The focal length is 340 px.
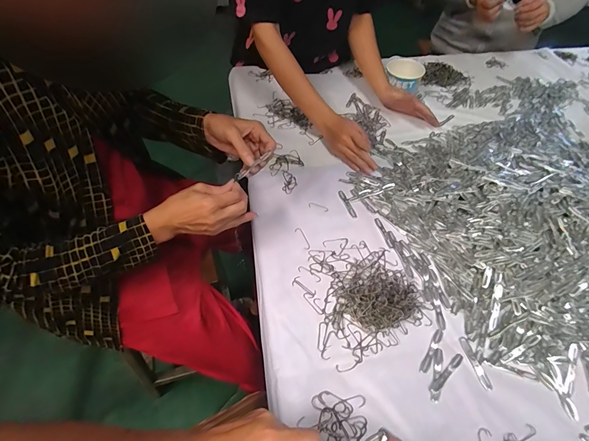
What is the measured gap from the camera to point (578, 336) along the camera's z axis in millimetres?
473

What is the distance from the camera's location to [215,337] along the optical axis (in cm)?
62.8

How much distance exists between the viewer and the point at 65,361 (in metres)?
1.12

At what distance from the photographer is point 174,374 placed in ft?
3.43

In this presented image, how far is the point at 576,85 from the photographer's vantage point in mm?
938

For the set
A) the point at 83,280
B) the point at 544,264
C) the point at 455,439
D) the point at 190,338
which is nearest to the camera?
the point at 455,439

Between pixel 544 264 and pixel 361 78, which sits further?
pixel 361 78

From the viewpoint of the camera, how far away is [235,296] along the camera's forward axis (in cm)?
132.4

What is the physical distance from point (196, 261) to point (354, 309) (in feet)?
1.09

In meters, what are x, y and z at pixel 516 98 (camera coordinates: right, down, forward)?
(0.587, -0.323, 0.895)

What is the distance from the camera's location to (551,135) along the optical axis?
2.483 feet

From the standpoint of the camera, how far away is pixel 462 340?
48.0 centimetres

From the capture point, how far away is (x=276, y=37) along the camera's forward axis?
2.298 ft

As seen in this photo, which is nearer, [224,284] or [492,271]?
[492,271]

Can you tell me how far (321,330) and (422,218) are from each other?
0.908 ft

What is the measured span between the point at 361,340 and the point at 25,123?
19.26 inches

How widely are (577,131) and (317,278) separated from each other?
764mm

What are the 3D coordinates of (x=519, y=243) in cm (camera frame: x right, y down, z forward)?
(35.4, 3.6, 53.3)

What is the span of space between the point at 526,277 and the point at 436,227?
0.15 metres

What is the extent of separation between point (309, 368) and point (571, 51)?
130.8cm

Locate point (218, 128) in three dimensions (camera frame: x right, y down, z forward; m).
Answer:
(-0.115, -0.138, 0.511)

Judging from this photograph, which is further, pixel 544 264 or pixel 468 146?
pixel 468 146

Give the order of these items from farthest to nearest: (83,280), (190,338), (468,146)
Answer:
(468,146)
(190,338)
(83,280)
